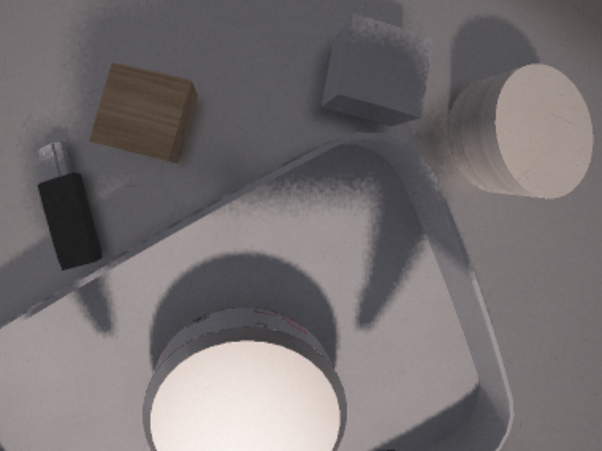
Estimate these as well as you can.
The cylinder @ x=521, y=133 appears at a camera distance of 16.6 centimetres.
The Euclidean distance from the cylinder @ x=521, y=133 to the can @ x=244, y=405 measures 15.4 centimetres.
The plug @ x=67, y=209 and the tray @ x=278, y=252 sit about 9.2 centimetres from each other.
As the crow flies, the spot at pixel x=70, y=424 to the cube @ x=144, y=113 is 15.7 centimetres.
Between the can @ x=244, y=405 and the tray @ x=278, y=252, the greater distance from the camera belongs to the tray.
